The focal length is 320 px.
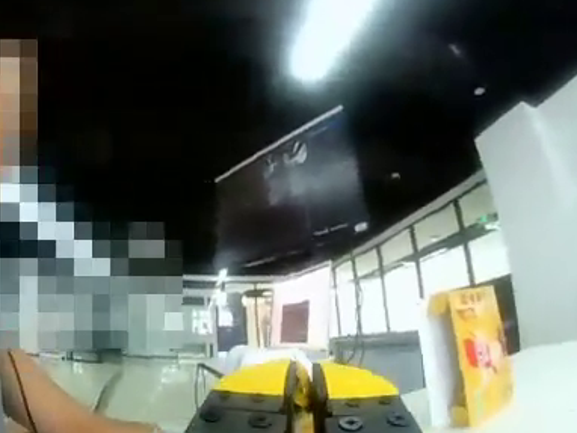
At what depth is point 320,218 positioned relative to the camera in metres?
0.79

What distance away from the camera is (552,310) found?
1.75 meters

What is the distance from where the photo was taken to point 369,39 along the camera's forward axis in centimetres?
194.1

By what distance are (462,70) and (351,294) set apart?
394.8cm

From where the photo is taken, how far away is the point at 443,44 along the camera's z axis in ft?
6.34

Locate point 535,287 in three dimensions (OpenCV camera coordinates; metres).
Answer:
(1.954, 0.586, 1.928)

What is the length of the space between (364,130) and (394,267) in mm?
2505

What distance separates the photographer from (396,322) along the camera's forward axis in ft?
14.02

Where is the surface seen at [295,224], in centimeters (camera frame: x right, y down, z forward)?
(1.8, 2.1, 85.1)

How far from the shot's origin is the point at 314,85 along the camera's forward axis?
2249mm

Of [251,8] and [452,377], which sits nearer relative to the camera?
[452,377]

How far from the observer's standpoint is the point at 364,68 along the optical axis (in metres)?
2.15

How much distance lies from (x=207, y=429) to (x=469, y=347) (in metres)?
0.52

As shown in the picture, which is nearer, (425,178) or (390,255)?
(425,178)

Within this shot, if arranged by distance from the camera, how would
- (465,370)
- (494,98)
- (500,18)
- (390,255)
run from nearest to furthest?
(465,370), (500,18), (494,98), (390,255)

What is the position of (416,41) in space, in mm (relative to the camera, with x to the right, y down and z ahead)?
(916, -1282, 1930)

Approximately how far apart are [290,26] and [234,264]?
1602 millimetres

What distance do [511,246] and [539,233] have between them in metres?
0.30

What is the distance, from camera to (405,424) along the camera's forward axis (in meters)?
0.06

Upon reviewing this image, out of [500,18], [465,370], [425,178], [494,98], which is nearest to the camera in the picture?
[465,370]

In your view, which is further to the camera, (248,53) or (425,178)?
(425,178)

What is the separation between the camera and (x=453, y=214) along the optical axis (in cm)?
354.7

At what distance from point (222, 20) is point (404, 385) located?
4000 mm
